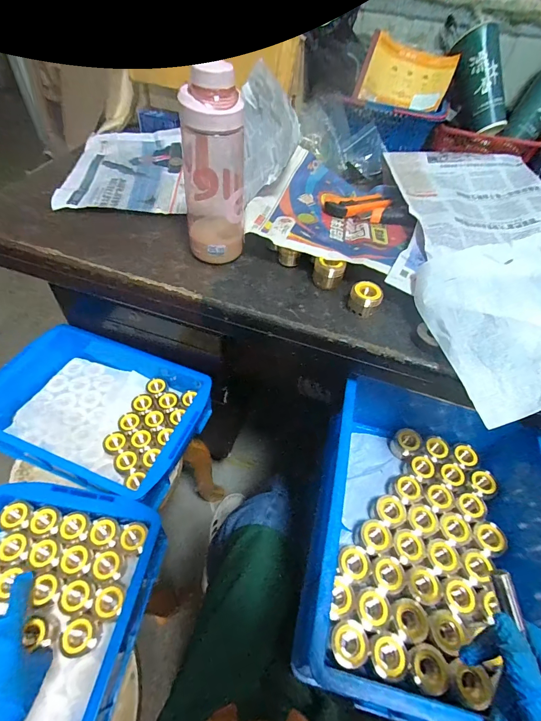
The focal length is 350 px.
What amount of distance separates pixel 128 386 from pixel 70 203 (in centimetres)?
34.0

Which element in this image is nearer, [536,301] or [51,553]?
[536,301]

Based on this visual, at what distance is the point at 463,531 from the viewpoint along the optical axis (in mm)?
463

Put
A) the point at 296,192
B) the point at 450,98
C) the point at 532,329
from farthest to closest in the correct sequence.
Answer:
the point at 450,98
the point at 296,192
the point at 532,329

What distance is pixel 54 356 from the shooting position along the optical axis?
70.4 cm

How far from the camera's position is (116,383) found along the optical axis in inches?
28.13

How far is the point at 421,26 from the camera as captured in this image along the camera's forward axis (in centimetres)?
69.7

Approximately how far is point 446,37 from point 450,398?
2.420ft

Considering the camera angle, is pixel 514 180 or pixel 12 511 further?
pixel 514 180

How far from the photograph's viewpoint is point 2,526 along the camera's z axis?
0.478 metres

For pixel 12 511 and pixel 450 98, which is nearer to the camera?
pixel 12 511

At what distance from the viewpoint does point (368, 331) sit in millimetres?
452

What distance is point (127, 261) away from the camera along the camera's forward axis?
1.608 ft

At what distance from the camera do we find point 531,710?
0.248m

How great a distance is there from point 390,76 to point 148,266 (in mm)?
602

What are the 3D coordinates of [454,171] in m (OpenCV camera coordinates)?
(0.319, -0.328, 0.613)

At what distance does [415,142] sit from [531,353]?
1.759ft

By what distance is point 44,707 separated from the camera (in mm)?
392

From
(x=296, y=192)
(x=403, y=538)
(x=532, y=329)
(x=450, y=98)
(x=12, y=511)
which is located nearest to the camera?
(x=532, y=329)

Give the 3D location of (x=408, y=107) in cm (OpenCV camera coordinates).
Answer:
(26.0, -47.8, 66.8)

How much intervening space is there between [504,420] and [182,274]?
41.5 centimetres

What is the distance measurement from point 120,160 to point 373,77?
0.507 meters

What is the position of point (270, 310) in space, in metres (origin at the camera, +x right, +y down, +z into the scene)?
(0.000, -0.063, 0.448)
